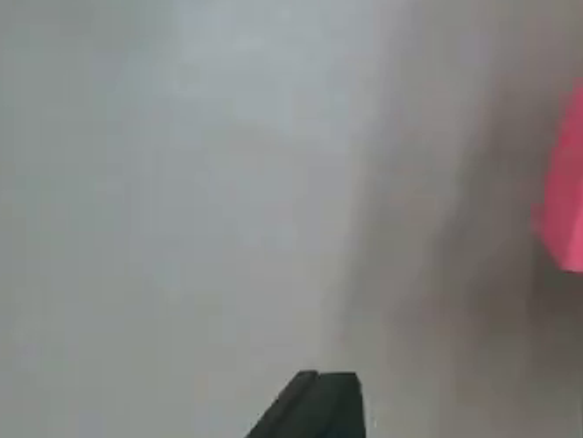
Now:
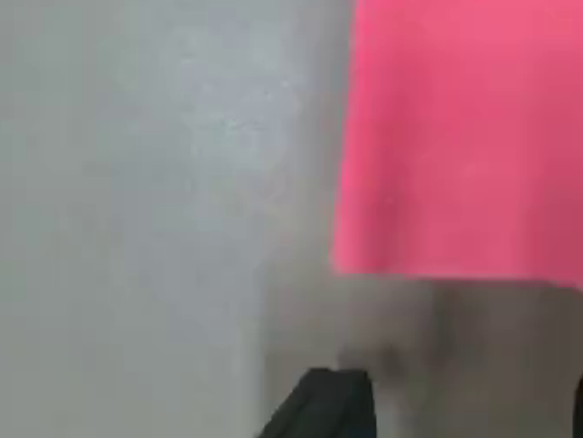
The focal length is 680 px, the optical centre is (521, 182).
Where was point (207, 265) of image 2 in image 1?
[434, 245]
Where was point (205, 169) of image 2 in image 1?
[443, 183]
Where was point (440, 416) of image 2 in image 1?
[563, 363]
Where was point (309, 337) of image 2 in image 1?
[489, 300]
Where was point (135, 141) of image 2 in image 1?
[403, 159]
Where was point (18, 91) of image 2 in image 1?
[336, 119]
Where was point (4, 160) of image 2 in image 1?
[320, 161]
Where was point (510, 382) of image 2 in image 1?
out of view
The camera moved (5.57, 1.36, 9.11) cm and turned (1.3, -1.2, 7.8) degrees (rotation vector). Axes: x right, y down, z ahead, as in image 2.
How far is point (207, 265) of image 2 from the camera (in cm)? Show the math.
In image 1: (434, 245)
Lens distortion: small
With the camera's turn undone = (434, 245) rotated by (-1.3, 1.2, -7.8) degrees = (459, 271)
Parallax in x = 459 − 207 = 252 px
Pixels from centre = 459 − 521 = -62 px
Depth = (focal length × move right − pixels from centre × move ahead) / parallax = (680 × 5.57 − (-62) × 9.11) / 252 = (3787.6 − (-564.82)) / 252 = 4352.42 / 252 = 17.3 cm
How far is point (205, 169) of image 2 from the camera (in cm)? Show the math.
In image 1: (443, 183)
Lens distortion: small
With the camera's turn undone = (443, 183) rotated by (-1.3, 1.2, -7.8) degrees = (459, 208)
Parallax in x = 459 − 205 = 254 px
Pixels from centre = 459 − 521 = -62 px
Depth = (focal length × move right − pixels from centre × move ahead) / parallax = (680 × 5.57 − (-62) × 9.11) / 254 = (3787.6 − (-564.82)) / 254 = 4352.42 / 254 = 17.1 cm
